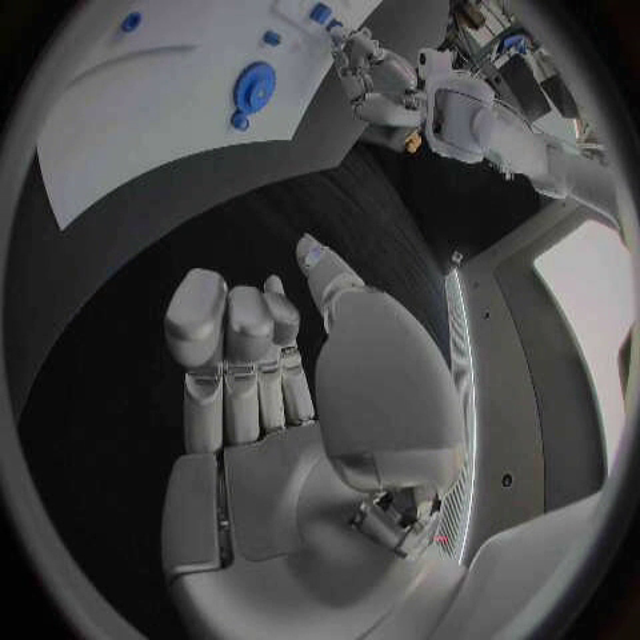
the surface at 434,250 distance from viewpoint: 2.4 meters
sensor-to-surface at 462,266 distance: 2.3 meters
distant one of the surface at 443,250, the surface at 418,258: the surface at 443,250
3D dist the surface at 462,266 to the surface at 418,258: 1.3 meters
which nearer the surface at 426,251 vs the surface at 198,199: the surface at 198,199
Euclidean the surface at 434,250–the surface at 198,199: 3.0 meters
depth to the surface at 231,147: 0.2 meters
